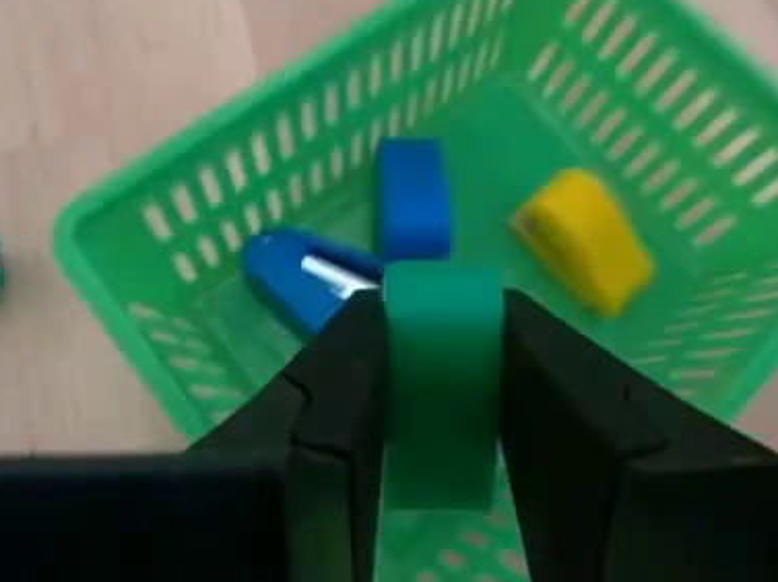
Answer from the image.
Q: Find the depth of the blue stapler at pixel x=308, y=271.
A: About 17 cm
Q: Longest side of the yellow block — how long?
A: About 4 cm
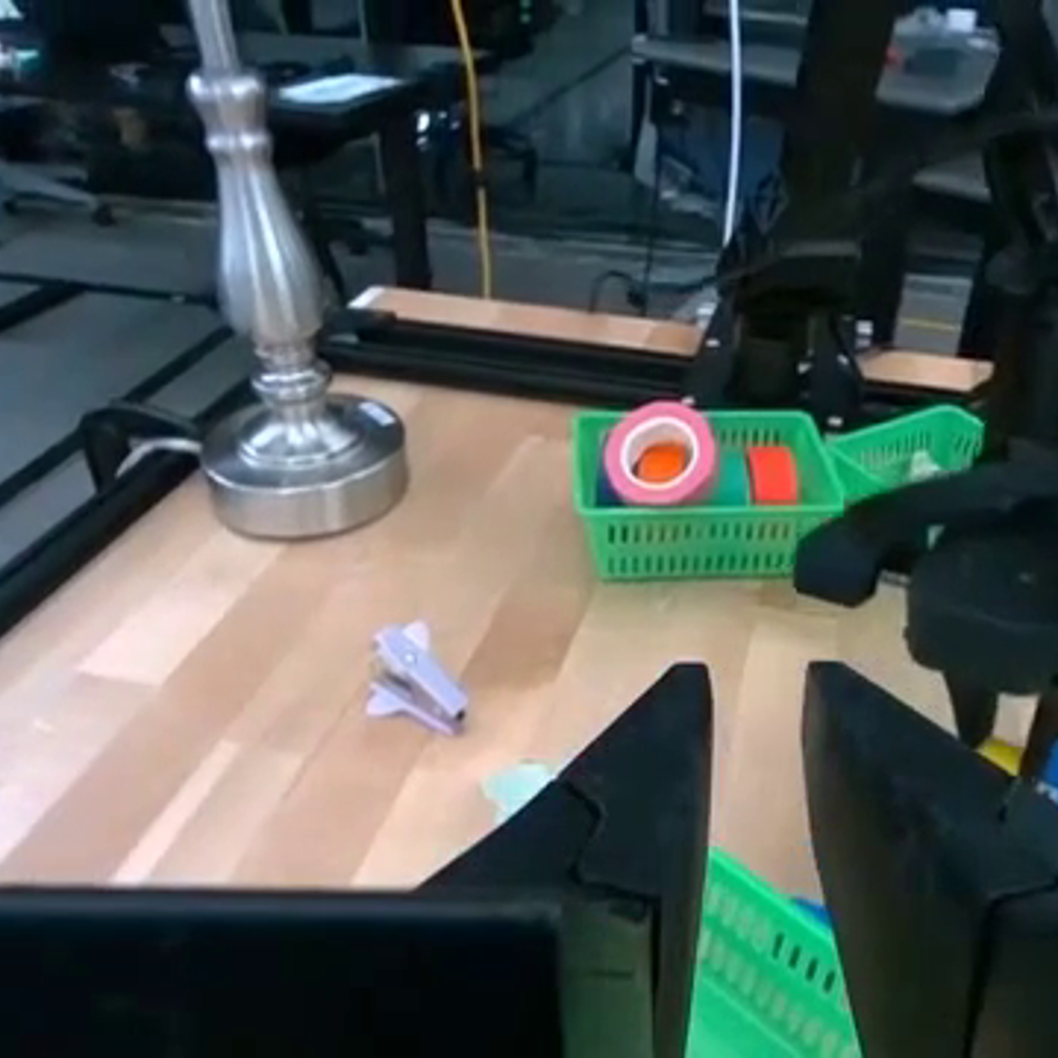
Q: Find the depth of the green basket at pixel x=650, y=542.
A: About 54 cm
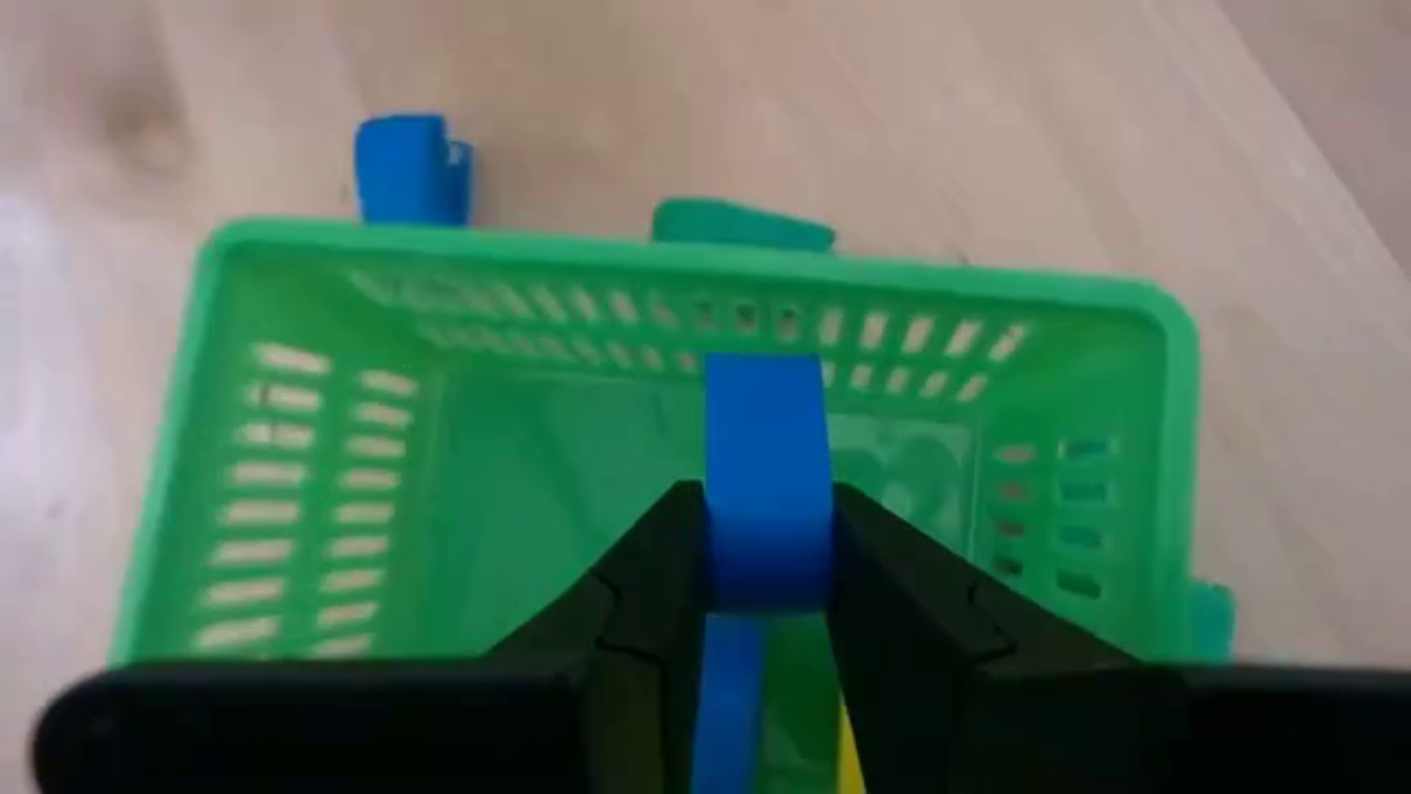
Q: Find the depth of the green basket.
A: About 16 cm
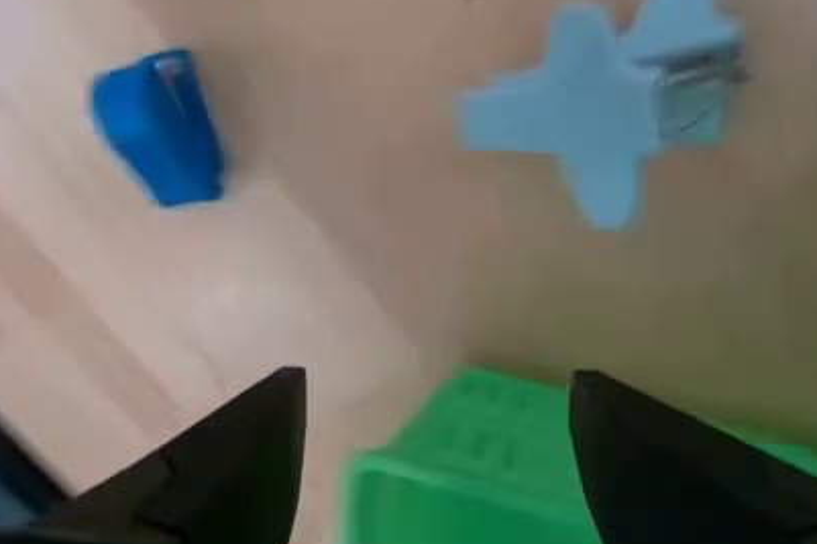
Q: Find the depth of the blue block at pixel x=149, y=104.
A: About 15 cm
